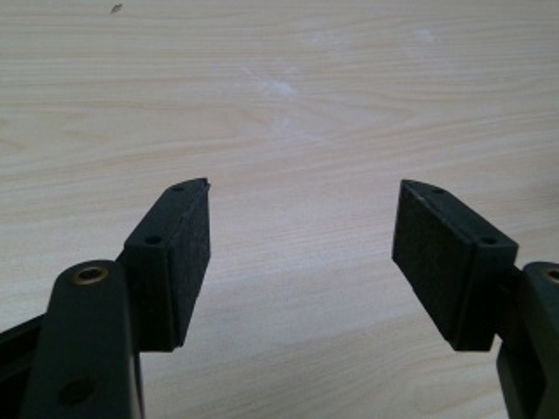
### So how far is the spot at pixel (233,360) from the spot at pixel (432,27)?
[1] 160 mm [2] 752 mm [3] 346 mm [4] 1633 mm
3

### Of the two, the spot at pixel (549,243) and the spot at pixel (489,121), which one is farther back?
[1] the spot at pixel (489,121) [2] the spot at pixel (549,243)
1

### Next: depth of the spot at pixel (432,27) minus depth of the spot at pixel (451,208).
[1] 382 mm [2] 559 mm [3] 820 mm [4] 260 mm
4

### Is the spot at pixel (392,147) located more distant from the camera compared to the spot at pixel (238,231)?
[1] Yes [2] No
1

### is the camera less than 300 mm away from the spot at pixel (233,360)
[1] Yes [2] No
1

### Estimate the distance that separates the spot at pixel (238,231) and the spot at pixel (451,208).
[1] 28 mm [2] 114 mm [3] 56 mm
2

